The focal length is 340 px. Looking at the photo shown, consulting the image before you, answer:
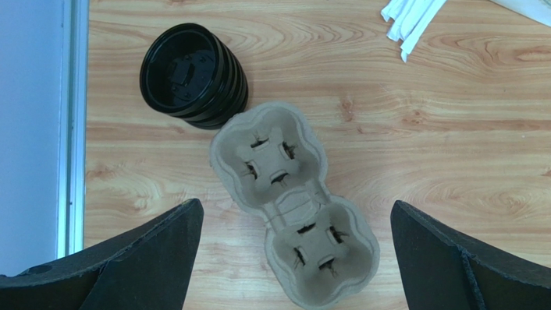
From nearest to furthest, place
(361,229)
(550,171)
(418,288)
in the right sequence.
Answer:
(418,288) → (361,229) → (550,171)

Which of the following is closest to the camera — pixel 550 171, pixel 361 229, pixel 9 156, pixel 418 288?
pixel 418 288

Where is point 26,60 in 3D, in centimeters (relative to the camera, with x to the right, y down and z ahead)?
(-27.5, -10.5, 39.6)

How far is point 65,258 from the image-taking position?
86mm

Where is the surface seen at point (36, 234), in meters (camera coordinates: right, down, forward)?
(-0.272, 0.092, 0.398)

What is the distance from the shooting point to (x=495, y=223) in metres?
0.41

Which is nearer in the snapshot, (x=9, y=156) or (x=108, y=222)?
(x=9, y=156)

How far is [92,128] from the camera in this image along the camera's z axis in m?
0.43

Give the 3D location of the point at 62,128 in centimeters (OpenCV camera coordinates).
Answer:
(-27.8, -3.5, 45.8)

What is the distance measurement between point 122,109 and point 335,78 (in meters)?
0.27

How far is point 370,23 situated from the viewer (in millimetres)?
433

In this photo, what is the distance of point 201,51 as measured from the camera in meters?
0.34

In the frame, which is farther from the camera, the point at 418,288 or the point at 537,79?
the point at 537,79

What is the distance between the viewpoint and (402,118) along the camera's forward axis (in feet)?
1.39

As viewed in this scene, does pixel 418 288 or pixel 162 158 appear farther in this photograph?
pixel 162 158

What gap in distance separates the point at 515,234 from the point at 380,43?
12.01 inches

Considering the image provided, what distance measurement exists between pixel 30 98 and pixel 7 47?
0.181 feet

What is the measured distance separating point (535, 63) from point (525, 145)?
0.366 ft

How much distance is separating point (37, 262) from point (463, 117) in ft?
1.79

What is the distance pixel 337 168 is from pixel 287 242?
0.12 m

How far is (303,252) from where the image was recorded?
1.202ft

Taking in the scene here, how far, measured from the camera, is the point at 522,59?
427 mm

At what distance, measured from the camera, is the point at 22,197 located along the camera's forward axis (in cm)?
38.1
